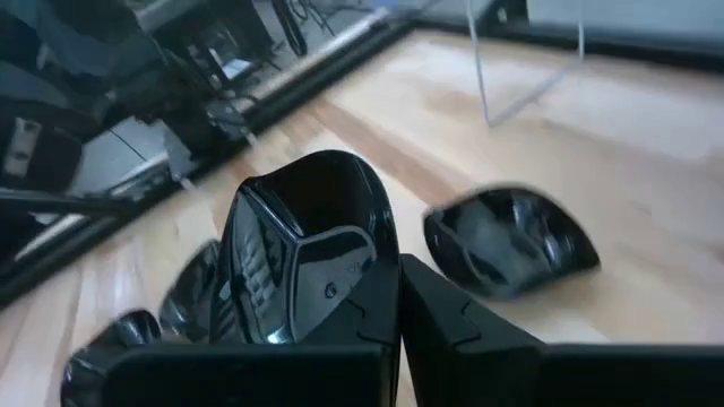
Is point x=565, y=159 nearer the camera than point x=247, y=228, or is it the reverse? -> point x=247, y=228
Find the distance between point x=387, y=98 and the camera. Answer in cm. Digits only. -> 47
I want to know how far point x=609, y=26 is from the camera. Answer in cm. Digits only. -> 35
